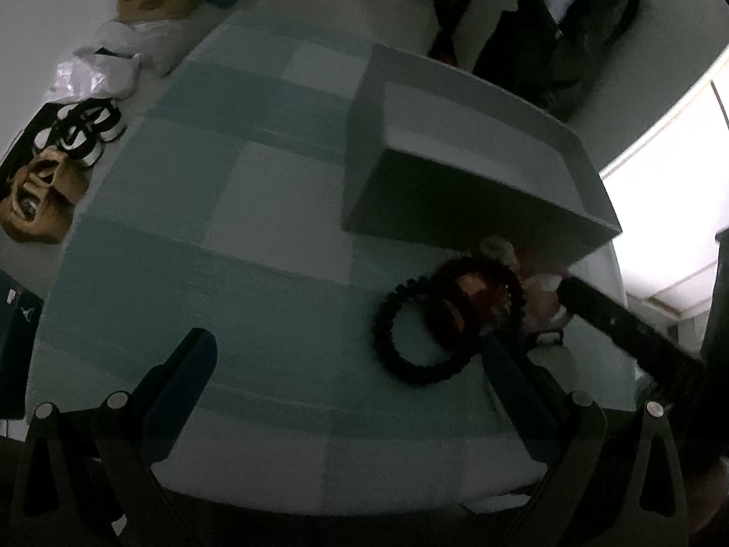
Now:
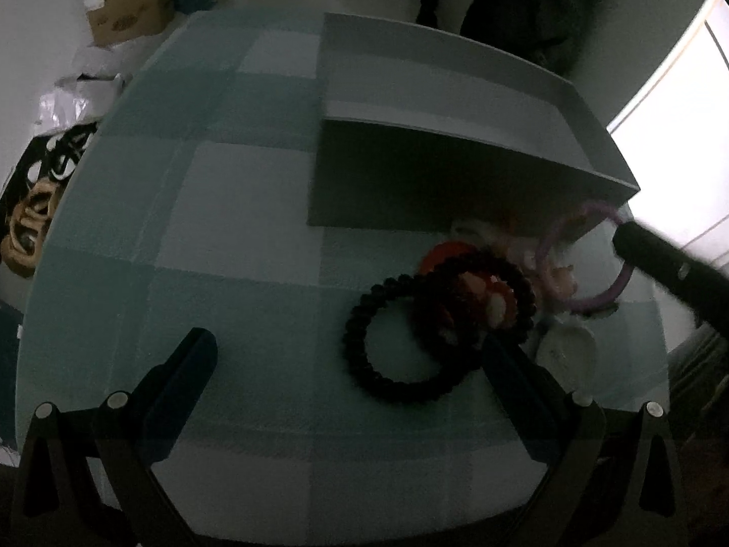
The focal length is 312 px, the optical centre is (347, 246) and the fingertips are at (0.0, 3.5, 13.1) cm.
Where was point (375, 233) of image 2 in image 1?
[399, 243]
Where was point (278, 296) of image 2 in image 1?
[313, 287]
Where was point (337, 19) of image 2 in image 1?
[386, 52]
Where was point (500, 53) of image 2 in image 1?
[520, 101]
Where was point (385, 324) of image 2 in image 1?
[405, 319]
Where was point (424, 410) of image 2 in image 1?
[432, 396]
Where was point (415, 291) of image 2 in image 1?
[431, 294]
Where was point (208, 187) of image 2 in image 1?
[253, 184]
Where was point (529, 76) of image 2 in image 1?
[542, 124]
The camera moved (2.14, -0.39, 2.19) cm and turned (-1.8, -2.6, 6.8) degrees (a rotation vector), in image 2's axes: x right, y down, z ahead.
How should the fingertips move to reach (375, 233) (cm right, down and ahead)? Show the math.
Same point in image 1: (399, 243)
Lens distortion: small
With the camera's turn undone = (399, 243) rotated by (1.8, 2.6, -6.8) degrees = (412, 226)
Shift in x = 412 − 375 = 37 px
Pixels from centre = 412 − 347 = 65 px
Depth = (focal length × move right − pixels from centre × move ahead) ÷ shift = (312 × 2.14 − 65 × 2.19) ÷ 37 = (667.68 − 142.35) ÷ 37 = 525.33 ÷ 37 = 14.2 cm
Right of the camera = (x − centre x) × depth ÷ focal length = (375 − 347) × 14.2 ÷ 312 = 1.3 cm
Down from the camera = (y − centre y) × depth ÷ focal length = (233 − 246) × 14.2 ÷ 312 = -0.6 cm
From the fingertips = (right, down, depth) − fingertips = (1.3, -0.6, 14.2) − (0.0, 3.5, 13.1) = (1.3, -4.1, 1.1) cm
Would closing now pinch that exact spot? no
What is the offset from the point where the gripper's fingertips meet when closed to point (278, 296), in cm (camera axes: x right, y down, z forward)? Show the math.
Same point in image 1: (313, 287)
Lens distortion: small
With the camera's turn undone = (313, 287) rotated by (1.8, 2.6, -6.8) degrees = (332, 280)
Shift in x = 332 − 278 = 54 px
Pixels from centre = 332 − 347 = -15 px
Depth = (focal length × move right − pixels from centre × move ahead) ÷ shift = (312 × 2.14 − (-15) × 2.19) ÷ 54 = (667.68 − (-32.85)) ÷ 54 = 700.53 ÷ 54 = 13.0 cm
Right of the camera = (x − centre x) × depth ÷ focal length = (278 − 347) × 13.0 ÷ 312 = -2.9 cm
Down from the camera = (y − centre y) × depth ÷ focal length = (296 − 246) × 13.0 ÷ 312 = 2.1 cm
From the fingertips = (right, down, depth) − fingertips = (-2.9, 2.1, 13.0) − (0.0, 3.5, 13.1) = (-2.9, -1.4, -0.1) cm
Would closing now pinch that exact spot? maybe
